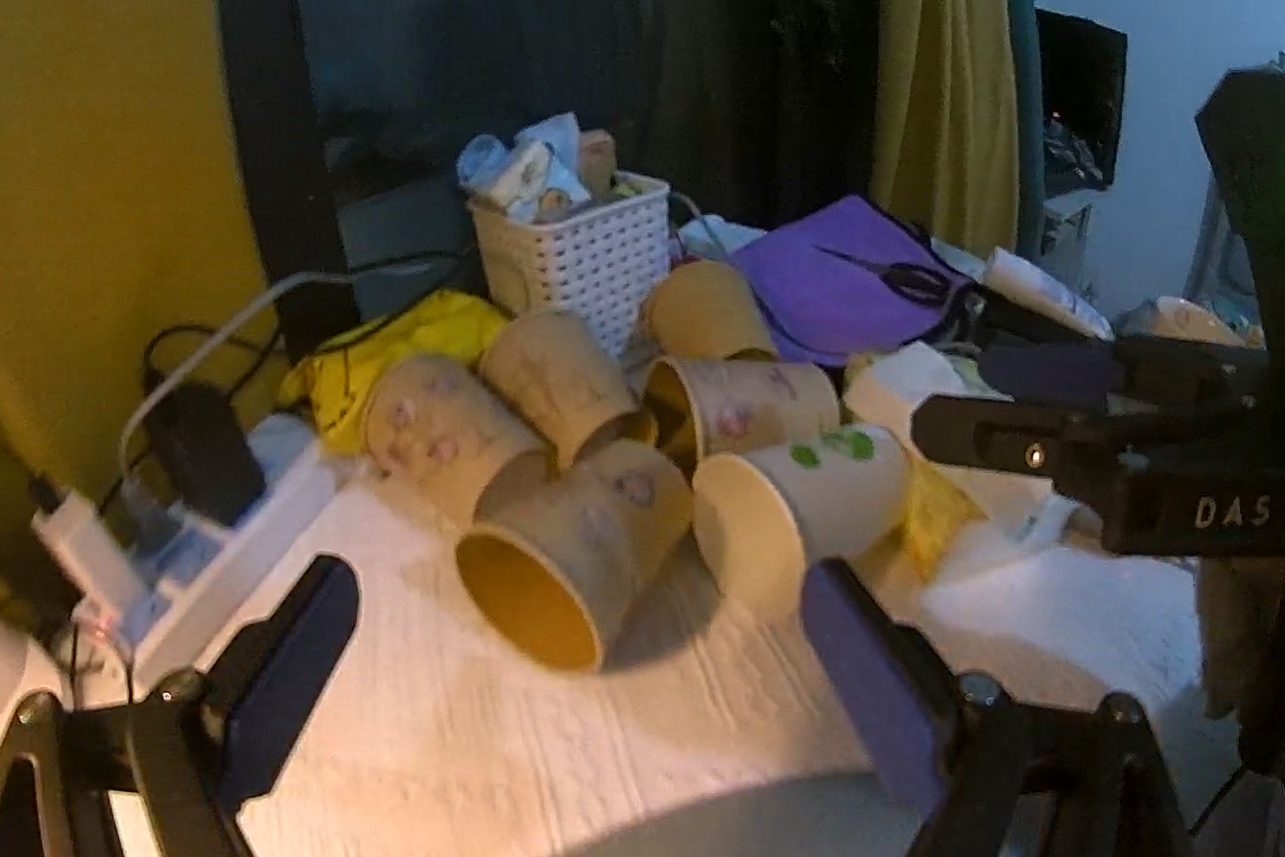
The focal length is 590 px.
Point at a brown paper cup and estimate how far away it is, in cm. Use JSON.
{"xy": [437, 428], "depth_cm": 26.8}
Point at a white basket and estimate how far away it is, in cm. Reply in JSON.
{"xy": [597, 263], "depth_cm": 33.6}
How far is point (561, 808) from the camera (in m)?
0.173
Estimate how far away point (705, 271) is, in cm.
34.4
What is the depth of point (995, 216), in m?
0.780
